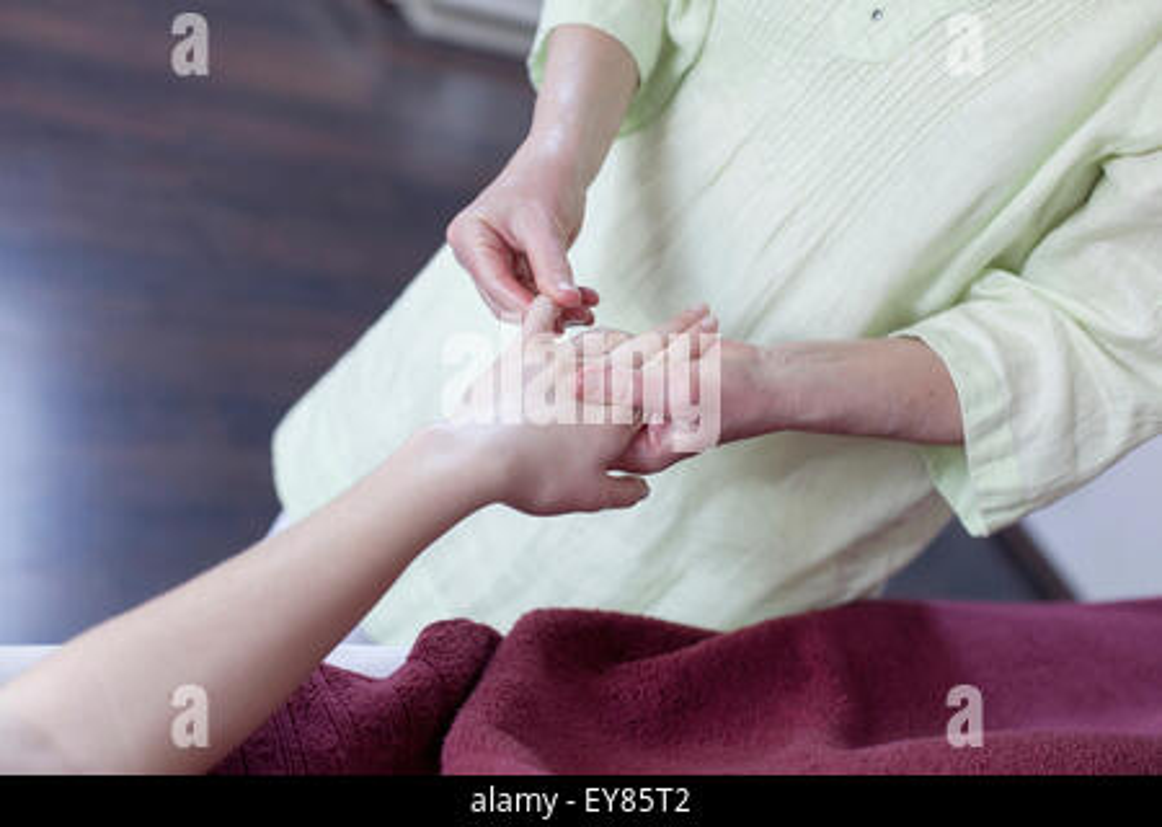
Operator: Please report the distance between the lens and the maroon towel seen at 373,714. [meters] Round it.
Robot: 0.96 meters
